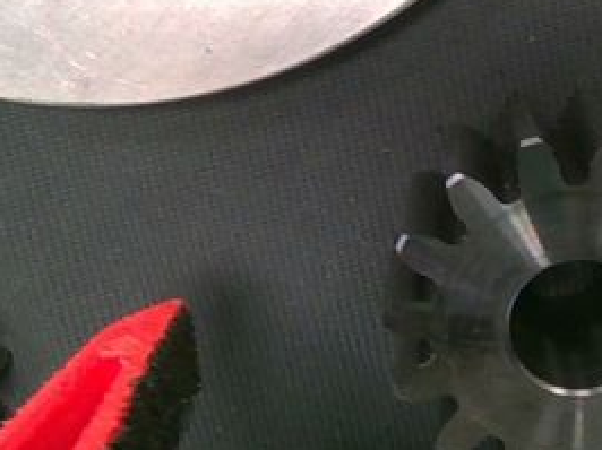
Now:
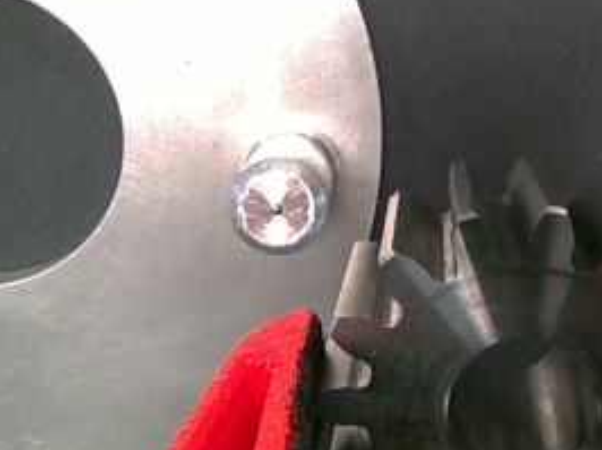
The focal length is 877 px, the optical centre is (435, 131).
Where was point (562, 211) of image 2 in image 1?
on the gripper
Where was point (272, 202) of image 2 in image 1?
out of view
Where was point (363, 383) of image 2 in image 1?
on the gripper
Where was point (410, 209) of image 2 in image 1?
on the gripper
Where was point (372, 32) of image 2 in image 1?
out of view
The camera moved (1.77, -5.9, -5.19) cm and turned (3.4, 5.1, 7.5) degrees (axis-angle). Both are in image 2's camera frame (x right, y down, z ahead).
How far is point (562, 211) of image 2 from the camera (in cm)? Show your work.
Match in image 1: it moves with the camera, so can't triangulate
Depth ≈ 8.6 cm
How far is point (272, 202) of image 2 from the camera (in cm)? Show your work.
Match in image 1: out of view, so can't triangulate
Depth ≈ 12.4 cm
